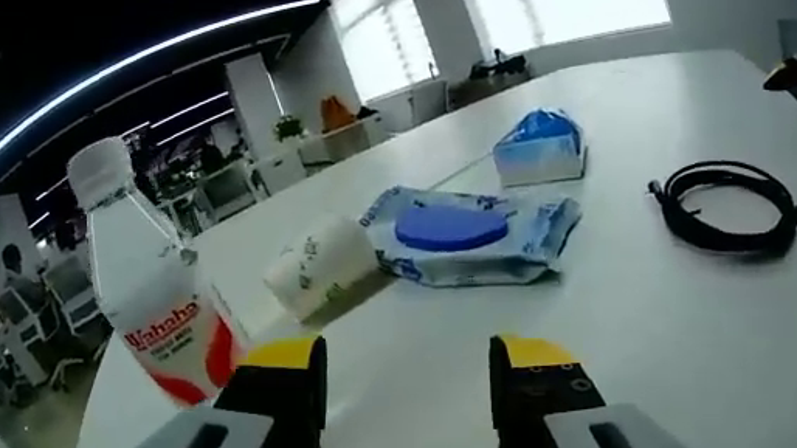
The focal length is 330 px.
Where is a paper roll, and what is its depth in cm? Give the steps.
Position in the image: (331, 258)
Endpoints: (301, 236), (340, 292)
Apparent size = sqrt((340 - 301)**2 + (292 - 236)**2) = 68 px
Real size ~ 5.6 cm
Distance from the camera = focal length * real size / apparent size = 330 * 5.6 / 68 = 27.2 cm
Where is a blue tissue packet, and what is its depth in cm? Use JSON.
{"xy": [520, 256], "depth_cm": 21.0}
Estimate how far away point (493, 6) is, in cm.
291.1
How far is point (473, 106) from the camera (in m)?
1.242
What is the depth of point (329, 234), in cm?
26.0
